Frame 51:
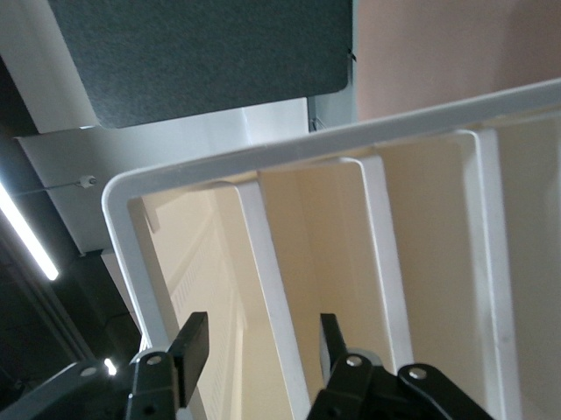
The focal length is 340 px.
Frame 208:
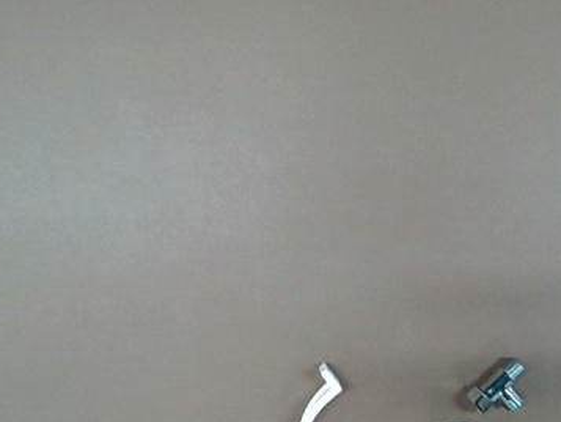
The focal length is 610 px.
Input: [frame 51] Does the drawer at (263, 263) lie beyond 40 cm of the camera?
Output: no
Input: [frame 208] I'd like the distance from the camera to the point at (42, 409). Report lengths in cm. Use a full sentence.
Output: The point at (42, 409) has a depth from the camera of 59.9 cm.
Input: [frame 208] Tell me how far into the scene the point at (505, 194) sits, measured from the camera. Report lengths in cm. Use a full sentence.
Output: Along the camera's viewing axis, the point at (505, 194) is 56.9 cm out.
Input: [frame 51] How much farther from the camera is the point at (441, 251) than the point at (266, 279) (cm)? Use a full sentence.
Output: Along the viewing axis, the point at (441, 251) lies beyond the point at (266, 279) by 4.4 cm.
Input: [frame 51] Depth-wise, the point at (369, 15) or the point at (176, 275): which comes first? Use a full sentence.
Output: Comparing how far the point at (369, 15) and the point at (176, 275) are from the camera, the nearer is the point at (176, 275).
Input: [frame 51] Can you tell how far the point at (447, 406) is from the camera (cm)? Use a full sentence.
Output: From where the picture was taken, the point at (447, 406) is about 9.2 cm away.
